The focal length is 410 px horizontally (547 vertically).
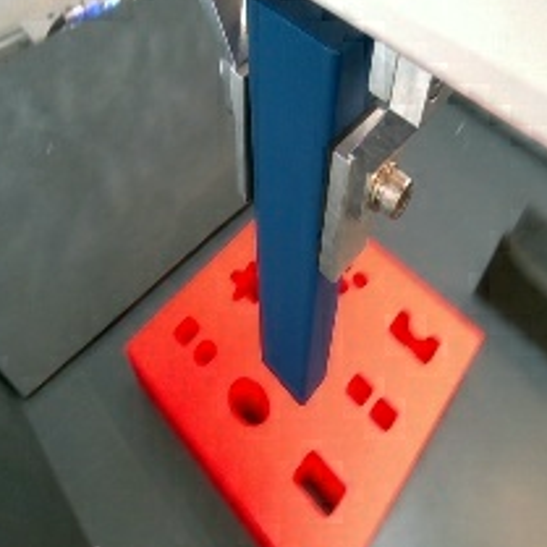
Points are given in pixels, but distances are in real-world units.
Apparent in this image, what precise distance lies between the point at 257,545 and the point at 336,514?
0.248ft

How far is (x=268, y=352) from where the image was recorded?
21.4 cm

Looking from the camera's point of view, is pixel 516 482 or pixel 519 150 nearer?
pixel 516 482

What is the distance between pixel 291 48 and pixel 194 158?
1.233 ft

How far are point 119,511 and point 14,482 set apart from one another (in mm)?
82

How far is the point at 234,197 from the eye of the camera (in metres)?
0.50

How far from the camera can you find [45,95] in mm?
387

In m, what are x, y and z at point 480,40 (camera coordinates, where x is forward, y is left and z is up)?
(0.068, -0.034, 0.029)

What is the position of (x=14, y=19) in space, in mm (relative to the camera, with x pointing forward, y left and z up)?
(773, 484, 356)

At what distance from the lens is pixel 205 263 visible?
470mm

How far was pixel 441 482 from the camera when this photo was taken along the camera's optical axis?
35.3 centimetres

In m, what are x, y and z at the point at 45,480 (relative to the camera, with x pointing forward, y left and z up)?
(0.332, 0.189, -0.129)

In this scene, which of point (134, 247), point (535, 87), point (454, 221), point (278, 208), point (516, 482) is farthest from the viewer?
point (454, 221)

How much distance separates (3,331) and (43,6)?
644mm

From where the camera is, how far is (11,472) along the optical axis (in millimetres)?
300

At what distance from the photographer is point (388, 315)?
377 millimetres

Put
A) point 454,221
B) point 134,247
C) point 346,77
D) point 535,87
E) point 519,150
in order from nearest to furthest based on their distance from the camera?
point 535,87 → point 346,77 → point 134,247 → point 454,221 → point 519,150

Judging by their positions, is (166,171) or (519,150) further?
(519,150)

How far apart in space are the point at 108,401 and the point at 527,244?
1.553ft

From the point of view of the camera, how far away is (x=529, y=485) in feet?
1.16

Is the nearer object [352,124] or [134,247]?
[352,124]

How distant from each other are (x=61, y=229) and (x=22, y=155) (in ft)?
0.19

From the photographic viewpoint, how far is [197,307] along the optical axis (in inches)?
14.89
